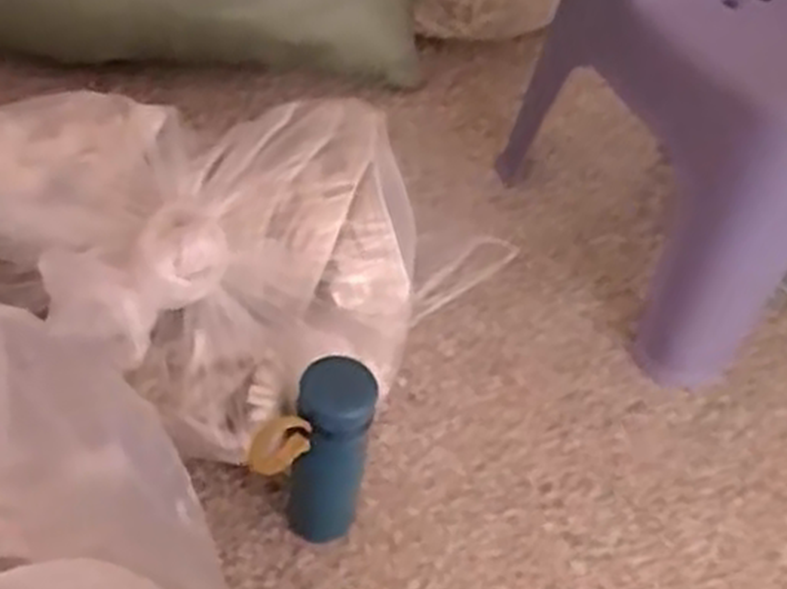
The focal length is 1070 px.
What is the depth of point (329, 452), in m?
0.915
